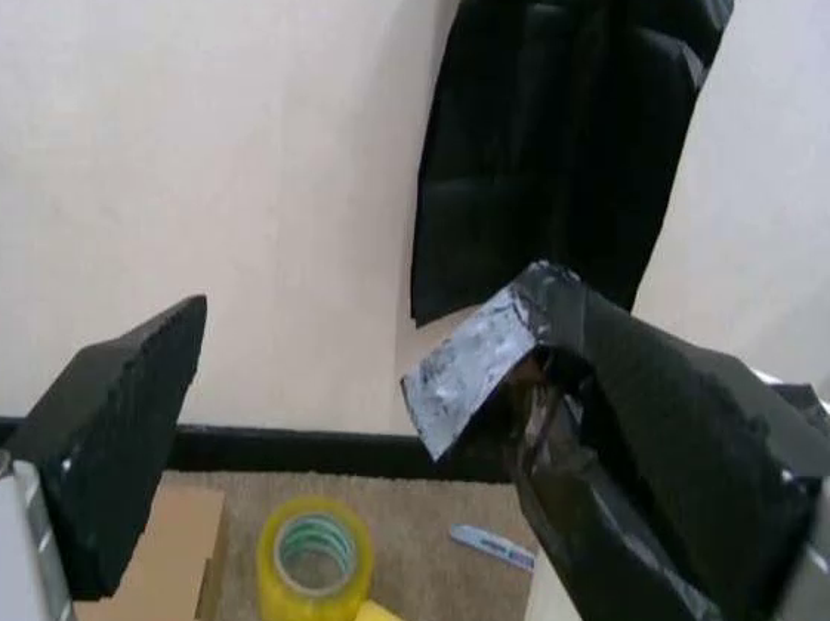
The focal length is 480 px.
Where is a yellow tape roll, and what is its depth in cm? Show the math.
Location: (312, 524)
Edge pixels: (256, 562), (372, 562)
Size in the image = 372 - 256 = 116 px
True size ≈ 12.1 cm
Distance = focal length · true size / size in the image = 480 · 12.1 / 116 = 50.1 cm
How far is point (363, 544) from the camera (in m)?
0.522
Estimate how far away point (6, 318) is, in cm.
52.4
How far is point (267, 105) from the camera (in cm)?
47.7
